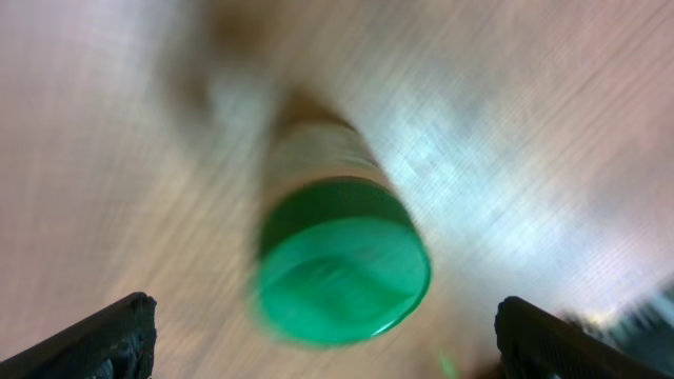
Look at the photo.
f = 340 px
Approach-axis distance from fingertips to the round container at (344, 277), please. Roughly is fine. 2 cm
